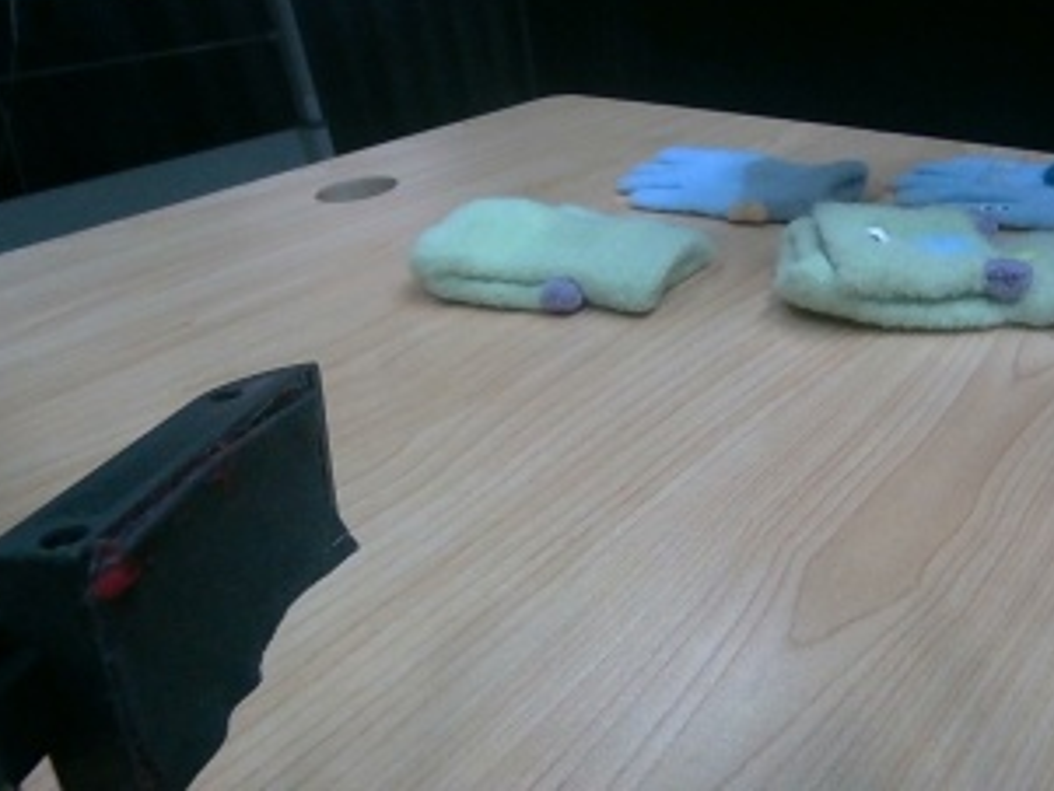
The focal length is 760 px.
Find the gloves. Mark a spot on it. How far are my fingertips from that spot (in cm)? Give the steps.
Where the fingertips would meet: pixel (695, 422), depth ≈ 11.4 cm
Gloves: pixel (565, 257), depth ≈ 30.1 cm
Ahead = object depth − fingertip depth = 30.1 − 11.4 = 18.7 cm
Right of the fingertips ≈ -3.5 cm
Down from the fingertips ≈ -5.3 cm
Straight-line distance = √(ahead² + right² + down²) = √(18.7² + (-3.5)² + (-5.3)²) = 19.7 cm
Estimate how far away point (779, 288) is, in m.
0.28
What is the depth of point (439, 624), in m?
0.17
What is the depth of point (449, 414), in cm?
24.2
